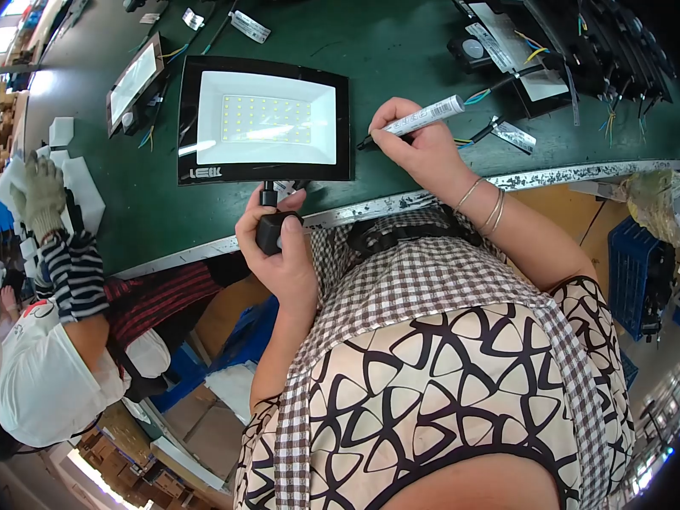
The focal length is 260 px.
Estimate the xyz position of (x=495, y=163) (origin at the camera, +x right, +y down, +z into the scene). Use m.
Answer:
(0.197, -0.114, 0.272)

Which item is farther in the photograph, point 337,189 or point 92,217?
point 92,217

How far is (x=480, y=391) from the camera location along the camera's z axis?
5.41 inches

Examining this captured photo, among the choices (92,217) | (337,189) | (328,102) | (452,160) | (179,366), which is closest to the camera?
(452,160)

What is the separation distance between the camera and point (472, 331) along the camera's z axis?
0.151 meters

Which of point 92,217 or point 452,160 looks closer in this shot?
point 452,160

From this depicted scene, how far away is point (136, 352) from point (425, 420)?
53.8 cm

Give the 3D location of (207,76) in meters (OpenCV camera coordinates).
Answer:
(-0.119, -0.167, 0.176)

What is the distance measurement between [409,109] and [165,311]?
1.926ft

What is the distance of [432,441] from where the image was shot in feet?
0.403

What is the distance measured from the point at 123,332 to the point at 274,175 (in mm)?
445

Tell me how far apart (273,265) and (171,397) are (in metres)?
1.557

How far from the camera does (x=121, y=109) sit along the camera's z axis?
0.287m

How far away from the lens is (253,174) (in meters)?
0.235

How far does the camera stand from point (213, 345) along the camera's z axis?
1.388 metres

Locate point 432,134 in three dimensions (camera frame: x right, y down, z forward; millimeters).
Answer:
(86, -110, 210)

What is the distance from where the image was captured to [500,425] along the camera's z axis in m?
0.115

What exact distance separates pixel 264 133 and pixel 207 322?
1448 mm

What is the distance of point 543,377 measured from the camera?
0.374 ft

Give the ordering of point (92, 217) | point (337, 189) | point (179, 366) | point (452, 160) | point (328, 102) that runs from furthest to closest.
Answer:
point (179, 366) > point (92, 217) > point (337, 189) > point (328, 102) > point (452, 160)

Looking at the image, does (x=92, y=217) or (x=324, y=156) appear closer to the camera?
(x=324, y=156)

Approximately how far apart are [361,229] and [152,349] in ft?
1.604

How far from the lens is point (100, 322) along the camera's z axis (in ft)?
0.923
